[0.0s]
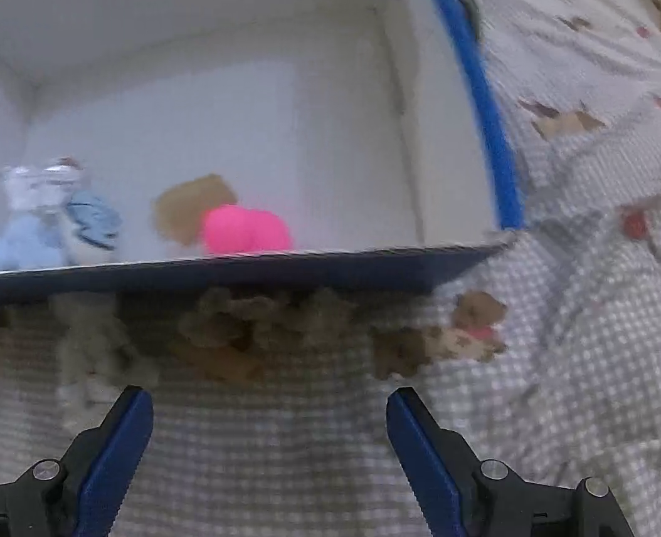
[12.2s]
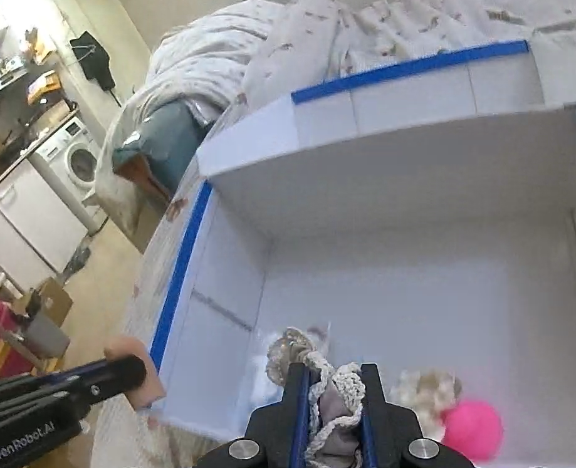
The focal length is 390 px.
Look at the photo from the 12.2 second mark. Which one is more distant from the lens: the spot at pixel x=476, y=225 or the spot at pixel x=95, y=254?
the spot at pixel x=95, y=254
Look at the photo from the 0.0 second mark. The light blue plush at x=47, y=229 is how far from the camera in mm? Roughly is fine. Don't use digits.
one hundred seventy-nine millimetres
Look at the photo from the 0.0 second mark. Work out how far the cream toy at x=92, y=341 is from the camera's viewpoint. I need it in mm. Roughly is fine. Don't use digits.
one hundred seventy-four millimetres
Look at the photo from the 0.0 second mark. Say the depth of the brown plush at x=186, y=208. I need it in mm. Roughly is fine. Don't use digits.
two hundred sixteen millimetres
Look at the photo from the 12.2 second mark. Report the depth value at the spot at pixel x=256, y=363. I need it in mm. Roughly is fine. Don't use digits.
three hundred seventy-four millimetres
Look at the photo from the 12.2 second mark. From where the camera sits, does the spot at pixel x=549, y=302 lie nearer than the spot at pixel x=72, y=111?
yes
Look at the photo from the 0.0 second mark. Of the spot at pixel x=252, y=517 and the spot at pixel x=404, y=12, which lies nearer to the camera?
the spot at pixel x=252, y=517
